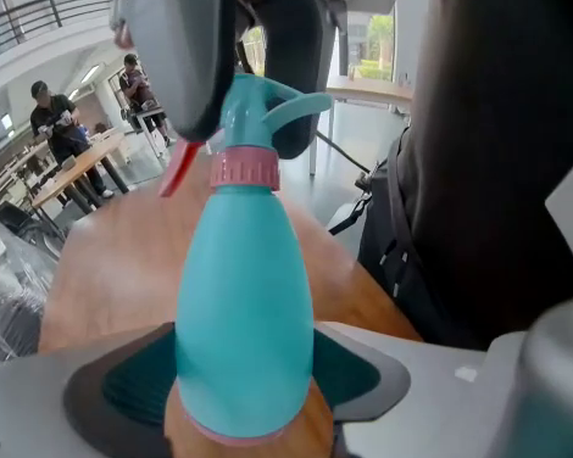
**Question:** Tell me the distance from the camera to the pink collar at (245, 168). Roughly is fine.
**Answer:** Depth: 8 centimeters.

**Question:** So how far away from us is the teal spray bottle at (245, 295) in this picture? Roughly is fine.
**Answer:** The depth is 8 centimeters.

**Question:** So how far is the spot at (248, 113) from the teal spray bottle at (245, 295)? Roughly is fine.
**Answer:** They're about 9 centimeters apart.

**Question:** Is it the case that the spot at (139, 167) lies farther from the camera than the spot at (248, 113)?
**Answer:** Yep

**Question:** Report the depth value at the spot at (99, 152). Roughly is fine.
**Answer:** The spot at (99, 152) sits about 85 centimeters away.

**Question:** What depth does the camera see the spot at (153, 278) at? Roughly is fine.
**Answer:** Approximately 23 centimeters.

